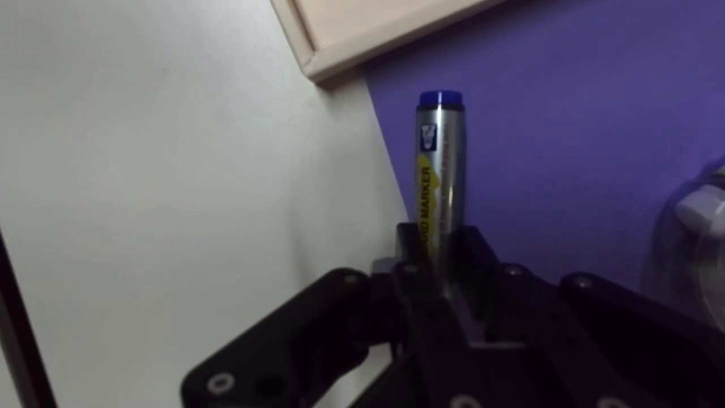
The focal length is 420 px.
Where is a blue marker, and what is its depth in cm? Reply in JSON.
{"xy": [441, 159], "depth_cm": 16.4}
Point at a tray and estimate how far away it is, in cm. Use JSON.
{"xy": [350, 51], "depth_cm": 15.9}
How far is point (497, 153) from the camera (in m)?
0.190
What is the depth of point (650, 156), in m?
0.189
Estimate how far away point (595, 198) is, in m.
0.193
